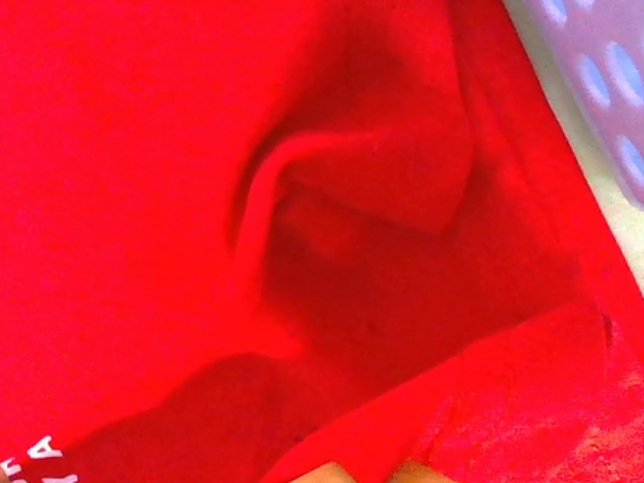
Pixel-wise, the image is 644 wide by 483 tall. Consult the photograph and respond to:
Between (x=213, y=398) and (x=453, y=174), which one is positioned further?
(x=213, y=398)

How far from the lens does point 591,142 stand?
110 millimetres

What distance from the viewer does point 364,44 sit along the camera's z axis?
11.4 centimetres

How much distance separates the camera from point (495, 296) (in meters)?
0.119

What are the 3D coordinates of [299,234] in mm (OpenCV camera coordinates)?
(-5, -1, 125)

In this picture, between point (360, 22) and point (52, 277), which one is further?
point (52, 277)

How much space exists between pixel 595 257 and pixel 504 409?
0.124 ft

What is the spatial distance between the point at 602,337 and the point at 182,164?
0.098 m

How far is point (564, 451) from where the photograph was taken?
118mm

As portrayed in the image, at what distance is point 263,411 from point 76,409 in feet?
0.149

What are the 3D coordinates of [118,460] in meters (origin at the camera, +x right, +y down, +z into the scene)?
(-0.050, 0.053, 0.138)

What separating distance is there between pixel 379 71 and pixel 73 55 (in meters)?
0.065

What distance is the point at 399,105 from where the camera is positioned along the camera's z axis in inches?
4.47

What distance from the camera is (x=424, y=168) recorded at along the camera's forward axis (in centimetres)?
11.4

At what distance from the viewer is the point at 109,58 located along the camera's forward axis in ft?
0.401

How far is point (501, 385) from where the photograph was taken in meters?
0.118

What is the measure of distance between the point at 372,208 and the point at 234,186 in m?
0.030

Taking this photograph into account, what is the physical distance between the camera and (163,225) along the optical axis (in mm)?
129

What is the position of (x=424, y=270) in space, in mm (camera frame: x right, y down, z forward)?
(22, 6, 121)

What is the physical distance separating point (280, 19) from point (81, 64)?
0.044 m
